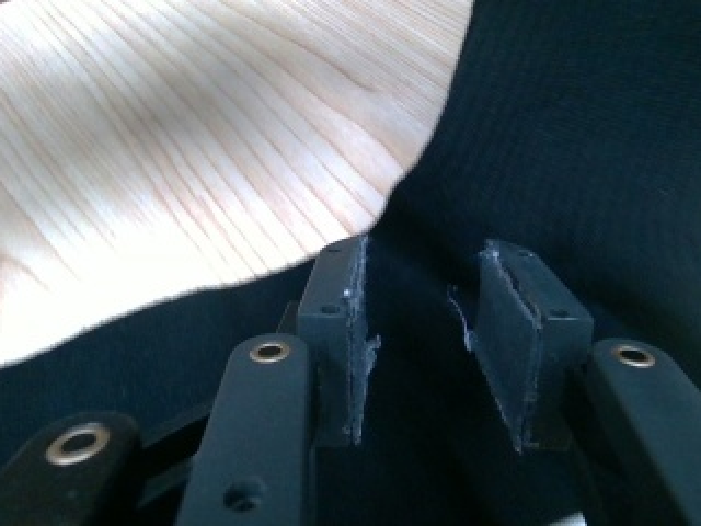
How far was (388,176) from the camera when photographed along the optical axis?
0.497 feet

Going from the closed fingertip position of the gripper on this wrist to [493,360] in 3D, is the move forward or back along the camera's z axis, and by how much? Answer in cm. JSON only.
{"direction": "back", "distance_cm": 2.3}

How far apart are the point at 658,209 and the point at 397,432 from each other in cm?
9.4

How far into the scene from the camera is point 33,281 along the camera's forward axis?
0.141 m

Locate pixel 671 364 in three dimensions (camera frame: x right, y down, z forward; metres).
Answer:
(0.044, 0.014, 0.062)

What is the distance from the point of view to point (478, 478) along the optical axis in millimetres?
88

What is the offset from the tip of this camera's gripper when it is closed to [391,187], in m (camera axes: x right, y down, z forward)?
(-0.004, -0.030, 0.038)

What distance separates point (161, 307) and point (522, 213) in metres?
0.096

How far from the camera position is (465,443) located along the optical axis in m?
0.091

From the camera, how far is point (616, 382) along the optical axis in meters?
0.060

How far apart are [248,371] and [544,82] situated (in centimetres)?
12.5

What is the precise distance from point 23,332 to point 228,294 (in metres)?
0.061

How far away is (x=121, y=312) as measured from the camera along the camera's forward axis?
0.438 ft

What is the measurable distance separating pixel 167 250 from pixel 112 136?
0.057 metres

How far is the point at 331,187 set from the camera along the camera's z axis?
0.151m

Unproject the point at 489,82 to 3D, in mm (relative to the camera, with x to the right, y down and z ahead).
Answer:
(43, -55, 142)

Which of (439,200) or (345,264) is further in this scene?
(439,200)

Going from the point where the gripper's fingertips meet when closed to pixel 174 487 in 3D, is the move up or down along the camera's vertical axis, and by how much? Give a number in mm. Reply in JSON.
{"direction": "down", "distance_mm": 22}

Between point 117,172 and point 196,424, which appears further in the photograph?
point 117,172

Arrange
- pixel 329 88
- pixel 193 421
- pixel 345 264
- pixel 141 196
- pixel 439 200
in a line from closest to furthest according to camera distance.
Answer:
pixel 193 421, pixel 345 264, pixel 439 200, pixel 141 196, pixel 329 88

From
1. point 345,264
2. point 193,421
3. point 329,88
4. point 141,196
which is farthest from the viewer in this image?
point 329,88

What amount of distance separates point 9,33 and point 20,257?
123mm

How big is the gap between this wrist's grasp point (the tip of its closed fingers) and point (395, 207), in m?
0.032

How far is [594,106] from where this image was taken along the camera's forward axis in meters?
0.136

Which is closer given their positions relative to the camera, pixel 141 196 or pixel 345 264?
pixel 345 264

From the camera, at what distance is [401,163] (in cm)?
15.4

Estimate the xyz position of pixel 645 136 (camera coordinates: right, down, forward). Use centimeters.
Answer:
(8.7, -3.7, 13.3)
